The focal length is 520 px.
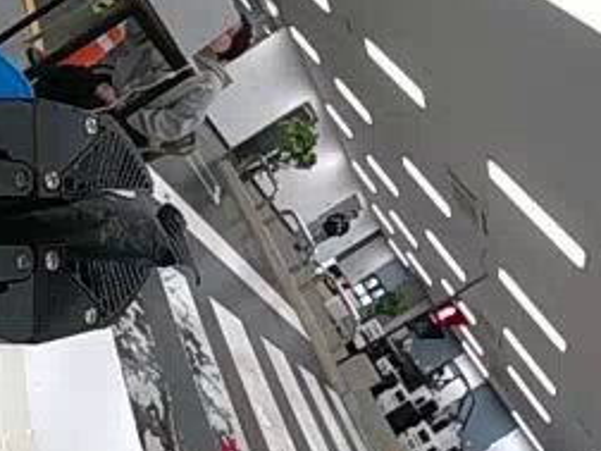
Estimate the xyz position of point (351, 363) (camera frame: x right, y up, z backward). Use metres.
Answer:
(0.703, -1.885, -7.072)

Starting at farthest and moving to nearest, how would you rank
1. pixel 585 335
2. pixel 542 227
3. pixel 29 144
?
pixel 585 335, pixel 542 227, pixel 29 144

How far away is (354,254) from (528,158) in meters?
4.719

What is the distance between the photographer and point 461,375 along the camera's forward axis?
29.606 feet

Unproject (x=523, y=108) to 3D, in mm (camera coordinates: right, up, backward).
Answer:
(1679, 881, -3824)

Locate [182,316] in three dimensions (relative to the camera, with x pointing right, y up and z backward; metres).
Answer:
(-0.723, -0.557, -3.219)

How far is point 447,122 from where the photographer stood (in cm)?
545.4

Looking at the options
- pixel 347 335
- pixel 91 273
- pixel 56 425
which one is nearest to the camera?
pixel 91 273

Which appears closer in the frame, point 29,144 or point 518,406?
point 29,144

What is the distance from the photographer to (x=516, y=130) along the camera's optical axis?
4130 millimetres

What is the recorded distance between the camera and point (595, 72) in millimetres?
2826

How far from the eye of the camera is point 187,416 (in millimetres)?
2505

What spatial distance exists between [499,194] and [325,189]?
3577mm

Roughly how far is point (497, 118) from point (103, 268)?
4617 mm

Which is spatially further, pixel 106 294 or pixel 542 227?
pixel 542 227

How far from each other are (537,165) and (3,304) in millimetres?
4500

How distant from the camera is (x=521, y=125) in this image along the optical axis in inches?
158.43

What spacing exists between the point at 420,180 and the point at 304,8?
122.57 inches

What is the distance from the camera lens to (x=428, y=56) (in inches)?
193.62

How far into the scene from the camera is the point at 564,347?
613.0 centimetres

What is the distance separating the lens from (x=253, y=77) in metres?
7.869

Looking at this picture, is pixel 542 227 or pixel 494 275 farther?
pixel 494 275

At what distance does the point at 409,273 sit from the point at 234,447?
6461 millimetres
